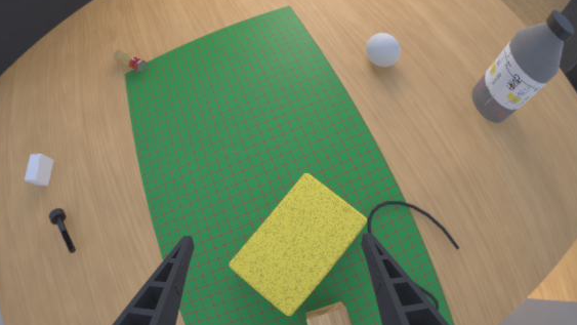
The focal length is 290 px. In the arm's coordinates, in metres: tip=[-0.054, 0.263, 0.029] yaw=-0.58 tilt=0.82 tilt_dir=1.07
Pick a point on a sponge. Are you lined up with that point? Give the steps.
Sponge: pixel (297, 244)
Going straight down, the gripper lands at: (286, 248)
Gap right in the picture ≈ 0.010 m
Gap up in the picture ≈ 0.003 m
Picture right, in the arm's axes = (cos(yaw), sin(yaw)) = (cos(-0.58), sin(-0.58)) = (0.836, -0.548)
Picture up, in the arm's axes = (-sin(yaw), cos(yaw)) = (0.548, 0.836)
Move = gap right × picture right + gap up × picture up = 0.010 × (0.836, -0.548) + 0.003 × (0.548, 0.836) = (0.010, -0.003) m
Target = tip + move = (-0.054, 0.263) + (0.010, -0.003) = (-0.044, 0.260) m
Length of the move = √(0.010² + (-0.003)²) = 0.010 m
Lined up (within 0.02 m)? 0.010 < 0.02, so yes
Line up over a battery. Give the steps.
Battery: pixel (130, 61)
Going straight down, the gripper lands at: (286, 248)
Gap right in the picture ≈ -0.214 m
Gap up in the picture ≈ 0.253 m
Picture right, in the arm's axes = (cos(yaw), sin(yaw)) = (cos(-0.58), sin(-0.58)) = (0.836, -0.548)
Picture up, in the arm's axes = (-sin(yaw), cos(yaw)) = (0.548, 0.836)
Move = gap right × picture right + gap up × picture up = -0.214 × (0.836, -0.548) + 0.253 × (0.548, 0.836) = (-0.040, 0.329) m
Target = tip + move = (-0.054, 0.263) + (-0.040, 0.329) = (-0.094, 0.592) m
Length of the move = √((-0.040)² + 0.329²) = 0.331 m
Lined up to begin with (within 0.02 m)? 0.331 ≥ 0.02, so no
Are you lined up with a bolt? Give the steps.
Bolt: pixel (59, 219)
Going straight down, the gripper lands at: (286, 248)
Gap right in the picture ≈ -0.293 m
Gap up in the picture ≈ 0.027 m
Picture right, in the arm's axes = (cos(yaw), sin(yaw)) = (cos(-0.58), sin(-0.58)) = (0.836, -0.548)
Picture up, in the arm's axes = (-sin(yaw), cos(yaw)) = (0.548, 0.836)
Move = gap right × picture right + gap up × picture up = -0.293 × (0.836, -0.548) + 0.027 × (0.548, 0.836) = (-0.230, 0.183) m
Target = tip + move = (-0.054, 0.263) + (-0.230, 0.183) = (-0.284, 0.446) m
Length of the move = √((-0.230)² + 0.183²) = 0.294 m
Lined up (within 0.02 m)? 0.294 ≥ 0.02, so no
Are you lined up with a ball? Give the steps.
Ball: pixel (382, 49)
Going straight down, the gripper lands at: (286, 248)
Gap right in the picture ≈ 0.119 m
Gap up in the picture ≈ 0.213 m
Picture right, in the arm's axes = (cos(yaw), sin(yaw)) = (cos(-0.58), sin(-0.58)) = (0.836, -0.548)
Picture up, in the arm's axes = (-sin(yaw), cos(yaw)) = (0.548, 0.836)
Move = gap right × picture right + gap up × picture up = 0.119 × (0.836, -0.548) + 0.213 × (0.548, 0.836) = (0.216, 0.113) m
Target = tip + move = (-0.054, 0.263) + (0.216, 0.113) = (0.162, 0.376) m
Length of the move = √(0.216² + 0.113²) = 0.244 m
Lined up (within 0.02 m)? 0.244 ≥ 0.02, so no
